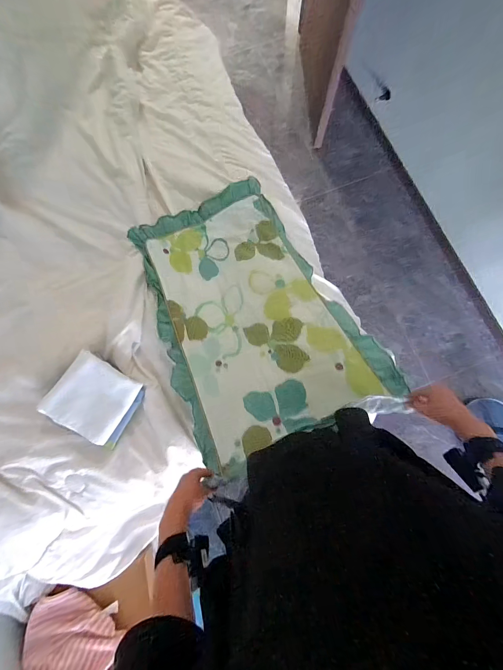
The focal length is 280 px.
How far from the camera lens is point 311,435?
49.3 centimetres

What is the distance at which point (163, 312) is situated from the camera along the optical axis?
0.789m

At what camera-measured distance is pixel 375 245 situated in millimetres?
1416

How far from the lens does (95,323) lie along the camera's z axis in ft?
2.551

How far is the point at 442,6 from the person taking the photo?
1047 mm

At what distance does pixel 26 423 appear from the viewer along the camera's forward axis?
0.684 m

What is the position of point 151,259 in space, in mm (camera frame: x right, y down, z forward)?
(-287, -217, 810)

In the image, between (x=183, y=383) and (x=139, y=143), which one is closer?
(x=183, y=383)

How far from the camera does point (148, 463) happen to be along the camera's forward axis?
0.716m

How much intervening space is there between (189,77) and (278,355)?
1.118 m

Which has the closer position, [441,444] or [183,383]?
[441,444]

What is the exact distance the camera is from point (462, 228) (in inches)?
51.38

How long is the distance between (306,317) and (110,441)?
572 millimetres

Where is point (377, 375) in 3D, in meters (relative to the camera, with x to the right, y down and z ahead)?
(0.278, 0.089, 0.624)

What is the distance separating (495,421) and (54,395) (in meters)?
1.688

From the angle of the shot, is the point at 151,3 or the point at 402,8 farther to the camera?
the point at 402,8

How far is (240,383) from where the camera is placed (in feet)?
2.289

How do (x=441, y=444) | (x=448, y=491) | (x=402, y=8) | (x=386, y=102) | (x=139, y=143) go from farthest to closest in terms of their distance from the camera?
(x=386, y=102)
(x=402, y=8)
(x=139, y=143)
(x=441, y=444)
(x=448, y=491)

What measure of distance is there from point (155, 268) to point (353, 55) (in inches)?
60.18

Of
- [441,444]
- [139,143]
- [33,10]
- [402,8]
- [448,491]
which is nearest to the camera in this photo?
[448,491]

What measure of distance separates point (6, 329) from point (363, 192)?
164.7 cm

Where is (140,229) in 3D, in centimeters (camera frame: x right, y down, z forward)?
(-32.1, -30.7, 82.3)

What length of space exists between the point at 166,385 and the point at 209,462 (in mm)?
237
